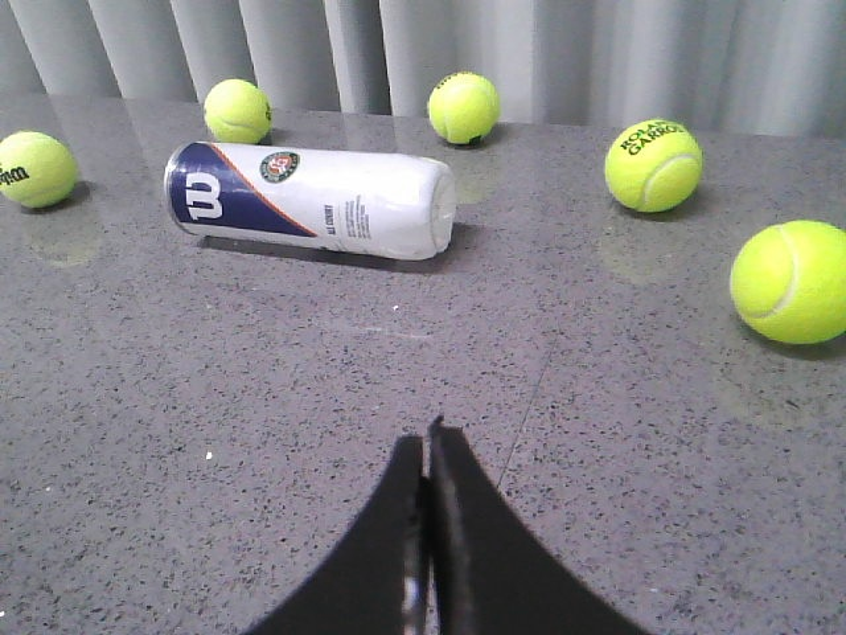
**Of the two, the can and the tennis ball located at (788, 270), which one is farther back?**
the can

